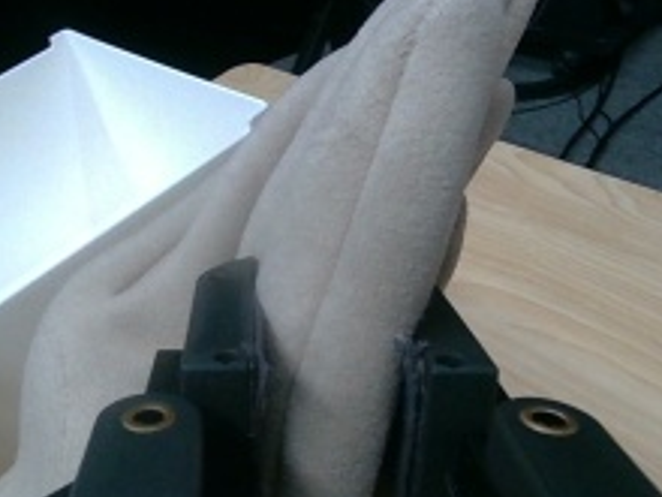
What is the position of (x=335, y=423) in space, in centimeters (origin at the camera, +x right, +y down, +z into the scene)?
(0.0, 2.3, 8.4)

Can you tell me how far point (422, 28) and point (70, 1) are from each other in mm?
1169

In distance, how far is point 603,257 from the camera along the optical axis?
0.41 metres

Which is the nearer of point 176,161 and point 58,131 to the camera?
point 176,161

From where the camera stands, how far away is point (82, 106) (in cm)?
45.2

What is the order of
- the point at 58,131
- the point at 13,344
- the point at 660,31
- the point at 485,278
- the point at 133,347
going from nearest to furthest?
the point at 133,347
the point at 13,344
the point at 485,278
the point at 58,131
the point at 660,31

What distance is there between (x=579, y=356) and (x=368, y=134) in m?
0.30

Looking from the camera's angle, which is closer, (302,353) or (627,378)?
(302,353)

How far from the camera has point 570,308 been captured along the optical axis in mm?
380

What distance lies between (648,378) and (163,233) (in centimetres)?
27.7

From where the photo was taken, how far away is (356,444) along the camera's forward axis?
3.32 inches

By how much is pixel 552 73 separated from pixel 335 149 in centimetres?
168.6

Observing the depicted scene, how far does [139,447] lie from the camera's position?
6.4 centimetres

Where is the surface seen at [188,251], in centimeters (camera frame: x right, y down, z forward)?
(-3.3, 0.1, 14.7)

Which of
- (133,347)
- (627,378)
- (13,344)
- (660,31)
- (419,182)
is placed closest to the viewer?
(419,182)

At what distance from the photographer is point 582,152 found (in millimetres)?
1444

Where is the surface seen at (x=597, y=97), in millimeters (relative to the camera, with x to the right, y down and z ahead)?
(585, -332, 1565)

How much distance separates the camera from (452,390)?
0.255 ft

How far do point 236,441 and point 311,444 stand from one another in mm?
12

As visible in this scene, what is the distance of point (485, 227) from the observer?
1.435 feet

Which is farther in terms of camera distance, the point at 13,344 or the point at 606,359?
the point at 606,359

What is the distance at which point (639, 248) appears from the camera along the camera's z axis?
40.6 cm

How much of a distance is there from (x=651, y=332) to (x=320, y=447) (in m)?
0.32
